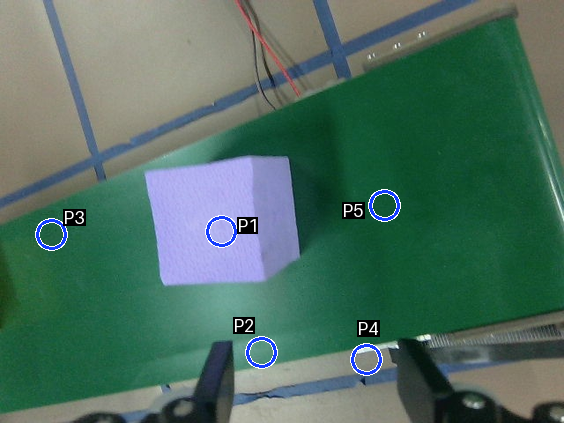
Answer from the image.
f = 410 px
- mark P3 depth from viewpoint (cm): 31.2
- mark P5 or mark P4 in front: mark P5
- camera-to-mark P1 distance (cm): 21.2
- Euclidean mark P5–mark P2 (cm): 12.2
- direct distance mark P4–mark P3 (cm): 25.9
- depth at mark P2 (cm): 26.2
